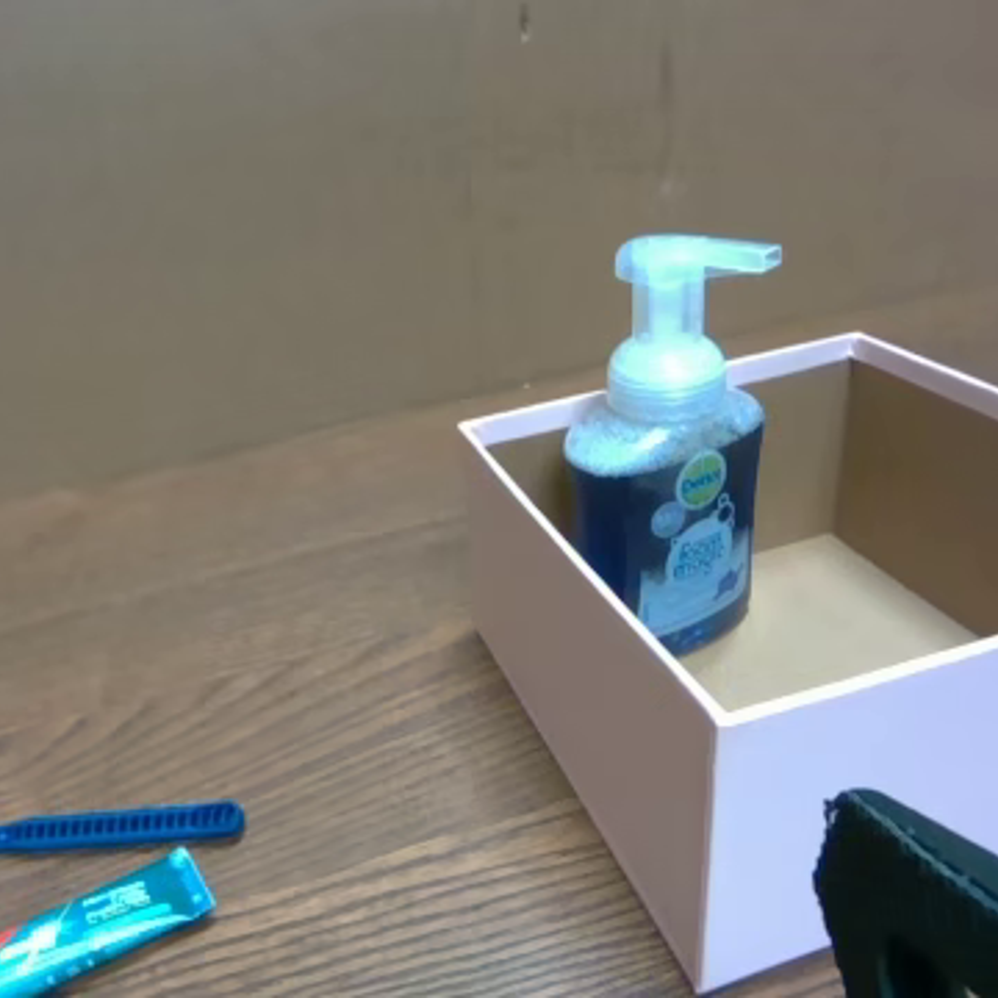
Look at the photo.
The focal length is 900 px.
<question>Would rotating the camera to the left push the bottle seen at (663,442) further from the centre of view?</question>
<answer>Yes</answer>
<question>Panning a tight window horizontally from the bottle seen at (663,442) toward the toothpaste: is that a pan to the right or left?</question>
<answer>Left</answer>
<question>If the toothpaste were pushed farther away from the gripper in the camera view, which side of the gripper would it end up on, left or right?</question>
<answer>Left</answer>
